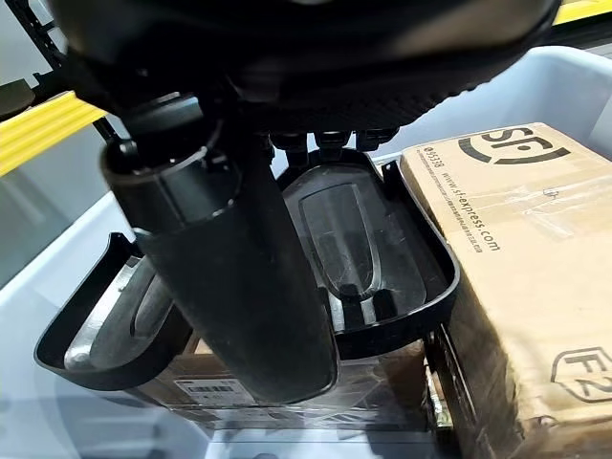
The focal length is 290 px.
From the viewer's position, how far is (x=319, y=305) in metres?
0.085

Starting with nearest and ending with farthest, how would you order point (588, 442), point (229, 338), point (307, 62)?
point (307, 62) < point (229, 338) < point (588, 442)

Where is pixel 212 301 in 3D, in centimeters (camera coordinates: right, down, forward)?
(-2.1, 1.4, 6.6)

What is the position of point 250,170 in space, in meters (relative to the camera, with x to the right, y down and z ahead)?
(-0.012, -0.015, 0.062)

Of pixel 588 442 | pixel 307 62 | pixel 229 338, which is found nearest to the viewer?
pixel 307 62

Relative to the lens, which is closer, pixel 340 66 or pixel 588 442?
pixel 340 66

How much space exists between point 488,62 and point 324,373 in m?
0.083

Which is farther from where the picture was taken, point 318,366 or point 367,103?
point 318,366

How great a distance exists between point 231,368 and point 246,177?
0.173 feet

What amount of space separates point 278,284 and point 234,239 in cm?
1.6

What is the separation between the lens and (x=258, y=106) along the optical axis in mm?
57

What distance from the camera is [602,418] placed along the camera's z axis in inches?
4.01

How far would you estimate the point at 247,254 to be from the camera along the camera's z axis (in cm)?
6.4

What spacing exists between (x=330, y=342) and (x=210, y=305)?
0.132 feet

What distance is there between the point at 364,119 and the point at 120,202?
5.3cm

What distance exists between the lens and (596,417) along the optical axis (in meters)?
0.103

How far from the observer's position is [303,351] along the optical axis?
0.080 m

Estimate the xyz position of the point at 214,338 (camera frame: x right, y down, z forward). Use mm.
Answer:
(-23, 25, 72)

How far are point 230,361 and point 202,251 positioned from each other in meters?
0.035

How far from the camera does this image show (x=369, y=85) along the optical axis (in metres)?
0.052

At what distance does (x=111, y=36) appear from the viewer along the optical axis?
0.146 feet

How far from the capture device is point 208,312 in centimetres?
6.7
